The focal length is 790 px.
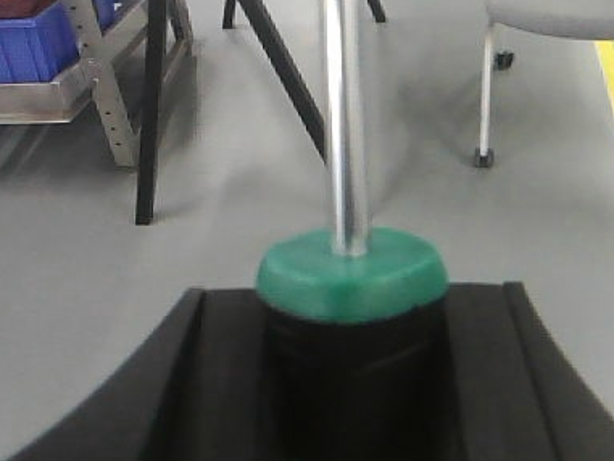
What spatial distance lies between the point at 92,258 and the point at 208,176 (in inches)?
14.29

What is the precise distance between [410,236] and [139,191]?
1.860 m

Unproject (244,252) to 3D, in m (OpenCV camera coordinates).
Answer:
(-0.144, 0.049, 1.862)

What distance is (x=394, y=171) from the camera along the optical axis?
200.6 centimetres

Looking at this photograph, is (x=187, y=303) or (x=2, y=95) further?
(x=2, y=95)

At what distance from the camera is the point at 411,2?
8.861 feet

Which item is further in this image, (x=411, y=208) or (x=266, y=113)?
(x=266, y=113)

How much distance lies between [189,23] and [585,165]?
1.350 m

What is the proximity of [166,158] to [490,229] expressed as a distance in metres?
0.906

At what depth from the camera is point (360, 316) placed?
98 millimetres

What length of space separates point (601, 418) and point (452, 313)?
23 millimetres

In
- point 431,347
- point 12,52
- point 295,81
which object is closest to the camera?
point 431,347

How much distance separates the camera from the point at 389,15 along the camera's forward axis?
2643mm

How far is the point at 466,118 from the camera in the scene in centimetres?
213.9

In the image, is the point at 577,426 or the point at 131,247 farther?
the point at 131,247

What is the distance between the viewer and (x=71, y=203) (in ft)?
6.861

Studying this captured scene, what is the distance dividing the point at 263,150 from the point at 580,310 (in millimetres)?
945

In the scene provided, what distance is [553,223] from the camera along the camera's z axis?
1790 millimetres

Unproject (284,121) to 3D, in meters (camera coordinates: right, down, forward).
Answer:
(-0.065, -0.308, 2.244)

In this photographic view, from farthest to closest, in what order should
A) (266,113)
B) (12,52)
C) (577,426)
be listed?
(266,113), (12,52), (577,426)

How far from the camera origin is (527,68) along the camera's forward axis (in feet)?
7.513

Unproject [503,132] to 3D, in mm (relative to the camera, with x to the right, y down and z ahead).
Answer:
(520, -256, 2068)

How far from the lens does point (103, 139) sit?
229.6 cm
